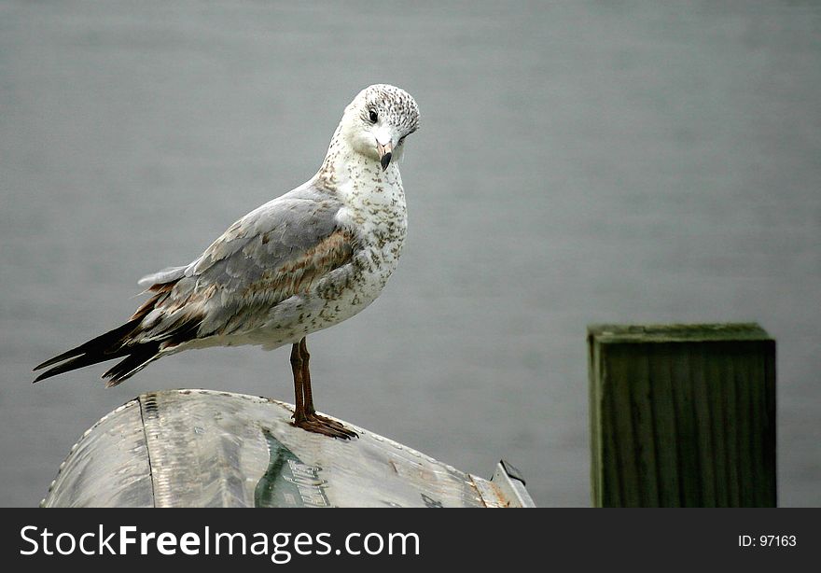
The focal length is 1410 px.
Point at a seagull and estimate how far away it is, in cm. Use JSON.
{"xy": [283, 263], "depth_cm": 130.3}
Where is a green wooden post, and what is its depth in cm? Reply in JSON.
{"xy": [683, 415], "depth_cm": 102.7}
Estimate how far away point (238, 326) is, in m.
1.303
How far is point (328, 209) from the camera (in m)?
1.324
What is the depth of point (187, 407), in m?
1.304
